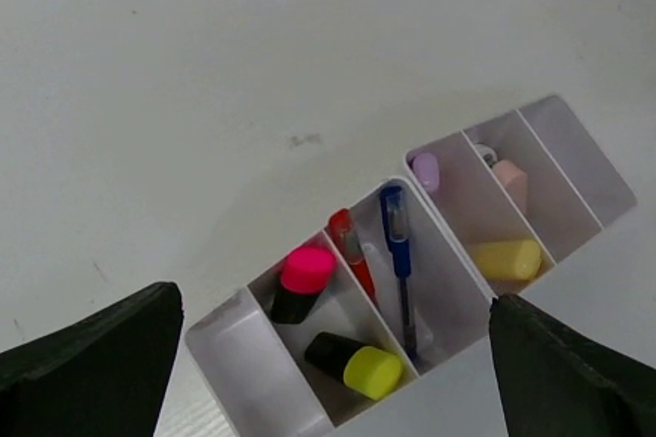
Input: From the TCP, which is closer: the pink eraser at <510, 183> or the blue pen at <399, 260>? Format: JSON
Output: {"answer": "blue pen"}
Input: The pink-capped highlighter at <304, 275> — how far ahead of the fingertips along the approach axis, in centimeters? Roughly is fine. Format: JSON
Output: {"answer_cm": 10}
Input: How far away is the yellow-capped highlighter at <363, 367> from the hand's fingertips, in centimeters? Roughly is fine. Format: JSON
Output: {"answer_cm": 18}
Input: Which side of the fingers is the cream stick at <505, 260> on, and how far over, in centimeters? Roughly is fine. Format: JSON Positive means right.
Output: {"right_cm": 9}
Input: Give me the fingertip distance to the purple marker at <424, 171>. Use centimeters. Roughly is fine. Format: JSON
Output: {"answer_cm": 18}
